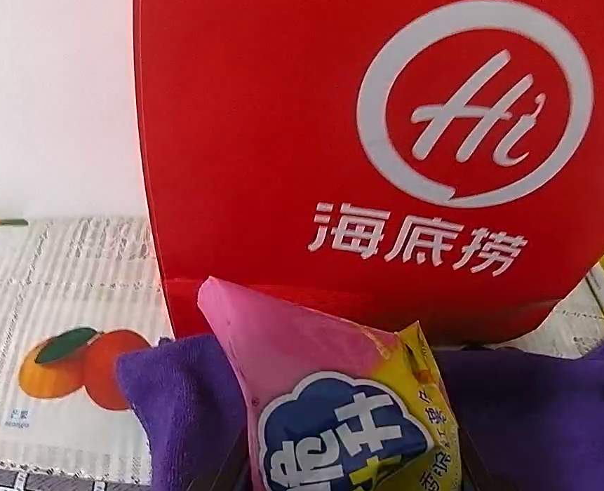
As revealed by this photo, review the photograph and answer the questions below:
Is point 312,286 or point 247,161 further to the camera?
point 312,286

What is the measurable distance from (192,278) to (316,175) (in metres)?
0.079

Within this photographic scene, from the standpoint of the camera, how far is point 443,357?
0.201 metres

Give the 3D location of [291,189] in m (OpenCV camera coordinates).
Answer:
(-0.004, -0.021, 0.159)

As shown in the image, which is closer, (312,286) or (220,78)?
(220,78)

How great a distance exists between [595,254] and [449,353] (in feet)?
0.312

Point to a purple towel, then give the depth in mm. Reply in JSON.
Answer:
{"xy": [537, 424], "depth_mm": 205}

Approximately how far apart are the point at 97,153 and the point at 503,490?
0.284 metres

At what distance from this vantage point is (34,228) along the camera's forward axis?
273 millimetres

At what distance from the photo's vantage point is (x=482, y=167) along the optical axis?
148 mm

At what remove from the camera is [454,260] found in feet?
0.609

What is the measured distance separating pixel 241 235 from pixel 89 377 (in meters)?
0.118

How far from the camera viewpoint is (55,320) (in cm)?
22.6

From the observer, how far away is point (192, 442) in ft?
0.511

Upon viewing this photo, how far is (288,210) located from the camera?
0.547 feet

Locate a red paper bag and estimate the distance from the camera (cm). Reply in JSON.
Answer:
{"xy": [396, 87], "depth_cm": 12.7}

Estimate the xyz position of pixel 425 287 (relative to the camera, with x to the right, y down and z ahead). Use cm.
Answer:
(5.8, 1.9, 19.9)

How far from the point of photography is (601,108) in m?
0.124

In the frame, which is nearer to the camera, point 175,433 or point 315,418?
point 315,418
